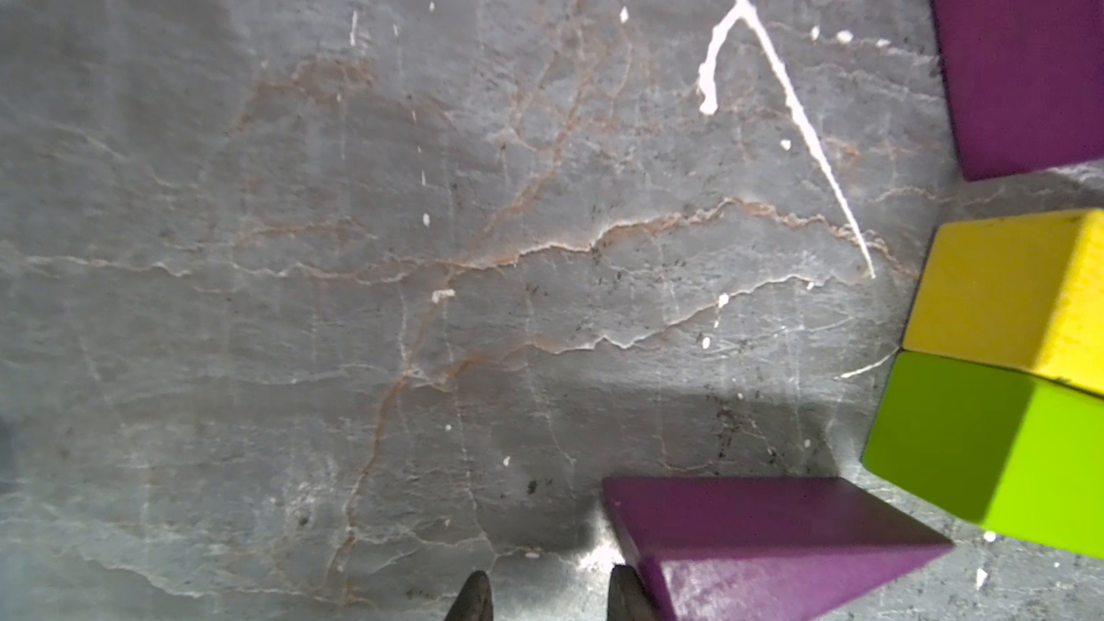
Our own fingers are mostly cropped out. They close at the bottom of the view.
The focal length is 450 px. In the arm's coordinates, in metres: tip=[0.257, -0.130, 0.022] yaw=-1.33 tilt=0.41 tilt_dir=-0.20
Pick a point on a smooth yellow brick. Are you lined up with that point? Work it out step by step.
Smooth yellow brick: pixel (1054, 295)
Going straight down, the gripper lands at: (542, 573)
Offset right in the picture ≈ 0.092 m
Offset up in the picture ≈ 0.059 m
Picture right, in the arm's axes = (cos(yaw), sin(yaw)) = (cos(-1.33), sin(-1.33)) = (0.238, -0.971)
Picture up, in the arm's axes = (-sin(yaw), cos(yaw)) = (0.971, 0.238)
Move = offset right · picture right + offset up · picture up = 0.092 · (0.238, -0.971) + 0.059 · (0.971, 0.238) = (0.079, -0.075) m
Goal = tip + move = (0.257, -0.130) + (0.079, -0.075) = (0.336, -0.205) m
Distance to move = √(0.079² + (-0.075)²) = 0.109 m
Lined up (within 0.02 m)? 0.109 ≥ 0.02, so no
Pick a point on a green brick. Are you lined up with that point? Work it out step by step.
Green brick: pixel (1076, 475)
Going straight down, the gripper lands at: (542, 573)
Offset right in the picture ≈ 0.100 m
Offset up in the picture ≈ 0.027 m
Picture right, in the arm's axes = (cos(yaw), sin(yaw)) = (cos(-1.33), sin(-1.33)) = (0.238, -0.971)
Picture up, in the arm's axes = (-sin(yaw), cos(yaw)) = (0.971, 0.238)
Move = offset right · picture right + offset up · picture up = 0.100 · (0.238, -0.971) + 0.027 · (0.971, 0.238) = (0.050, -0.091) m
Goal = tip + move = (0.257, -0.130) + (0.050, -0.091) = (0.307, -0.221) m
Distance to move = √(0.050² + (-0.091)²) = 0.104 m
Lined up (within 0.02 m)? 0.104 ≥ 0.02, so no
